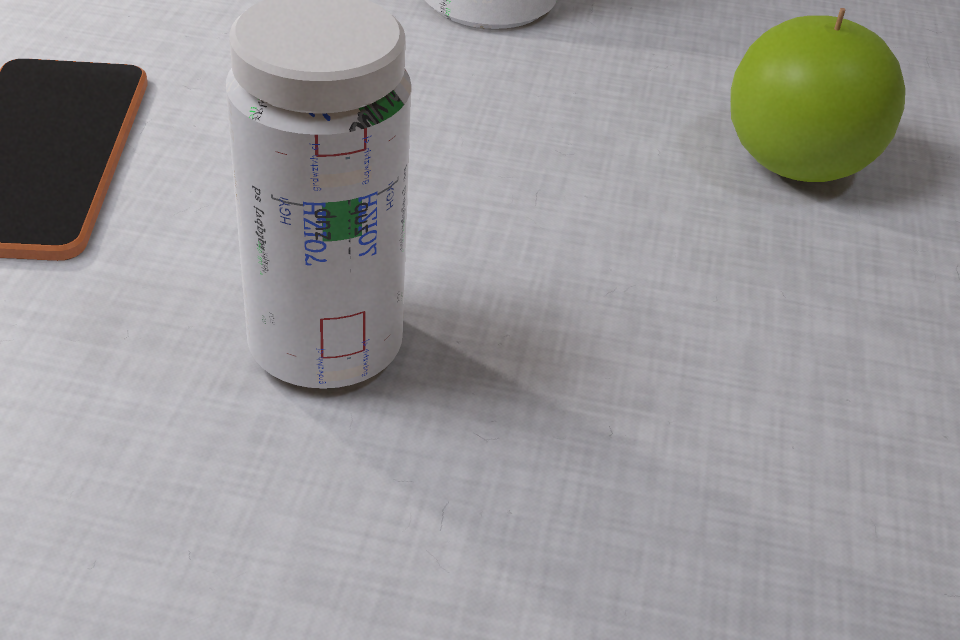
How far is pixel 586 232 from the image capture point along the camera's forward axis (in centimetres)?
55.0

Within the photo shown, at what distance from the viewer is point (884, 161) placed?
61.0 cm

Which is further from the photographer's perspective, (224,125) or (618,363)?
(224,125)

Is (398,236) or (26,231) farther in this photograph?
(26,231)

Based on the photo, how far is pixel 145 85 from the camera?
1.995 ft

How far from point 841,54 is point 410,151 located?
0.679 feet

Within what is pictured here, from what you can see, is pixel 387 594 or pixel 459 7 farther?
pixel 459 7

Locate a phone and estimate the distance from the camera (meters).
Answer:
(60, 150), 0.554 meters

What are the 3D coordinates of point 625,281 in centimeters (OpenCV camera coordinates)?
(6.4, -1.7, 52.6)

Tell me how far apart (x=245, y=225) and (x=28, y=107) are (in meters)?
0.22

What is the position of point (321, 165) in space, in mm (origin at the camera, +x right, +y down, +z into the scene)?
(-51, -50, 387)

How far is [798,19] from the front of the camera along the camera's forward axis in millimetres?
566

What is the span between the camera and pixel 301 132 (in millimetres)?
379

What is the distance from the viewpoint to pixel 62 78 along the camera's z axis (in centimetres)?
59.9

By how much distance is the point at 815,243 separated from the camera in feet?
1.82

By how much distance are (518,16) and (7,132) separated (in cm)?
28.2

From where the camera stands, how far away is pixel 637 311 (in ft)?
1.68

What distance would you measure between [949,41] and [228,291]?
464 mm
